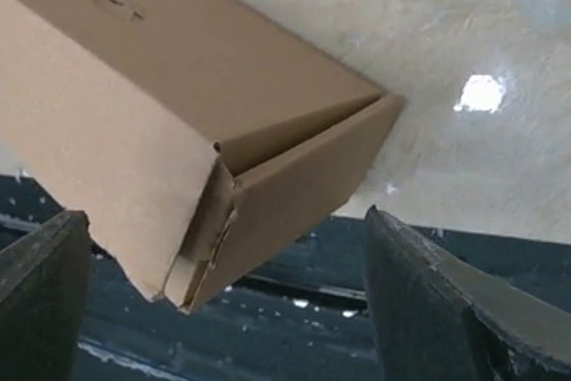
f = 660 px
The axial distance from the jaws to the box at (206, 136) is 2.3 cm.
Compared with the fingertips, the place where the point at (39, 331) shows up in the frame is lower.
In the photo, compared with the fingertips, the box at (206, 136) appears higher.
